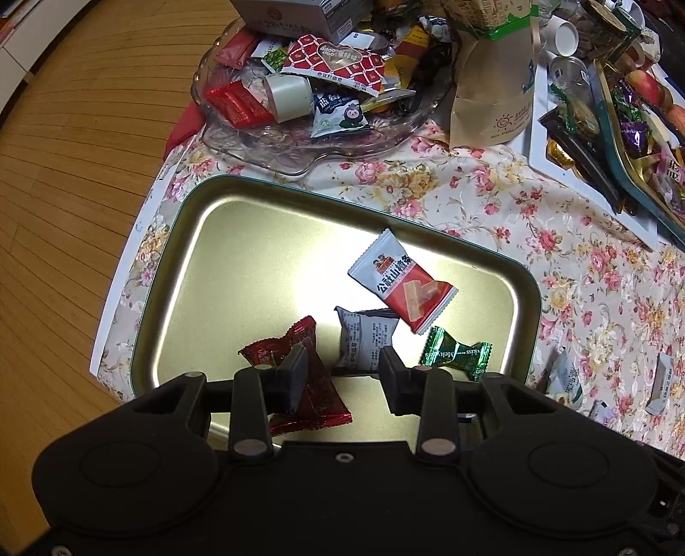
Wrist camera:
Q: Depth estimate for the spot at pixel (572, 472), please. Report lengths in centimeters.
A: 4.3 cm
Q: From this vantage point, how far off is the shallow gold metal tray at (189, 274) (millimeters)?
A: 247 mm
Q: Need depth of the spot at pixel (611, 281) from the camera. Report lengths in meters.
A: 0.265 m
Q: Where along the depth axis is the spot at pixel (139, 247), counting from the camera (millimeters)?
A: 253 mm
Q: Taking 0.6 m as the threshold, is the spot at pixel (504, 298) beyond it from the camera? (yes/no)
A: no
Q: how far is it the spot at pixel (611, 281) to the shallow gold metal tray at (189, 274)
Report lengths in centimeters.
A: 42.8 cm
